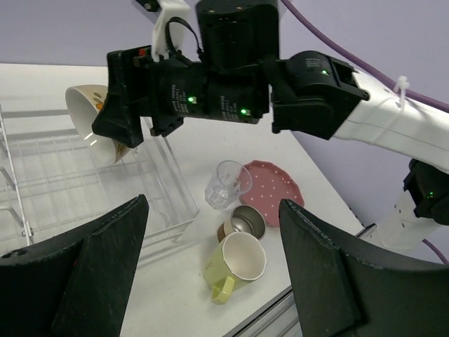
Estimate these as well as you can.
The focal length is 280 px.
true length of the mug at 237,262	11.9 cm.
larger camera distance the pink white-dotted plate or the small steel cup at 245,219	The pink white-dotted plate.
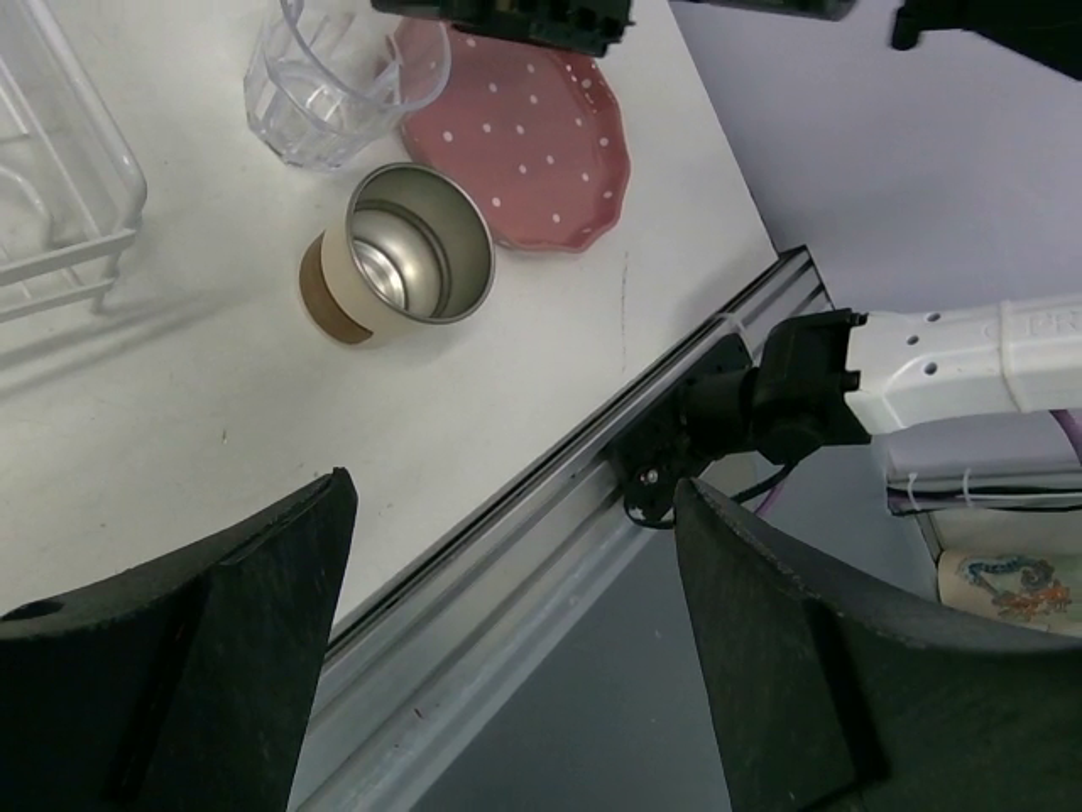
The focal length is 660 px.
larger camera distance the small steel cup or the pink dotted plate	The pink dotted plate.
